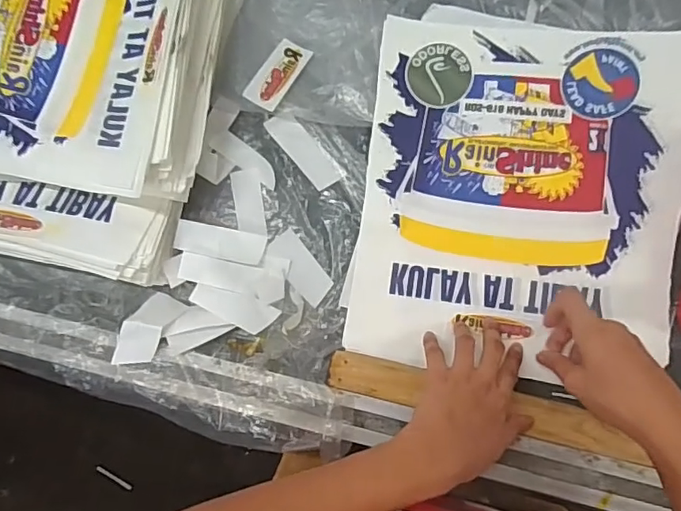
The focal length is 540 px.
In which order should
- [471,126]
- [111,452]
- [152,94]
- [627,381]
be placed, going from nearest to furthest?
[627,381], [152,94], [471,126], [111,452]

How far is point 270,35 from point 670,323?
535 millimetres

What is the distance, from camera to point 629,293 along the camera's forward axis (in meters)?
0.56

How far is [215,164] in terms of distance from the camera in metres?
0.61

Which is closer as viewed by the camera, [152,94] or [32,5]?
[152,94]

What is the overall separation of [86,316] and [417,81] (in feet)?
1.50

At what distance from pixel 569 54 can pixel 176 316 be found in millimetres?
516

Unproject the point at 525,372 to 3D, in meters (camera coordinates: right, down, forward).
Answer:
(0.191, 0.123, 0.557)

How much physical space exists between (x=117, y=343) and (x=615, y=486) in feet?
1.77

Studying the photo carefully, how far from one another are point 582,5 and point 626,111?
134mm

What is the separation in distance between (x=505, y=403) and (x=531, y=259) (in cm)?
16.3

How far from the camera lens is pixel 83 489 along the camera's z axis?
1405 mm

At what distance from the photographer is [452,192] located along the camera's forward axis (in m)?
0.59

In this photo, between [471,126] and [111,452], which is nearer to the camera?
[471,126]

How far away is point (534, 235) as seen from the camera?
57.7 centimetres

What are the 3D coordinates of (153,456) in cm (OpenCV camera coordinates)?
(-50.2, 54.1, 140.2)

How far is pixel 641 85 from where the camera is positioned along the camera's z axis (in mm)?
578

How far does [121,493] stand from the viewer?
138.6cm

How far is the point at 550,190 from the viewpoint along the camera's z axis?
582 mm

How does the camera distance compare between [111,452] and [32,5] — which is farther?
[111,452]

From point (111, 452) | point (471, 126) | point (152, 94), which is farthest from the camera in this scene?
point (111, 452)

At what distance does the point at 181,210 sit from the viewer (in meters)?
0.60

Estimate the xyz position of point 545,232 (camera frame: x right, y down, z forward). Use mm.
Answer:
(217, -24, 577)
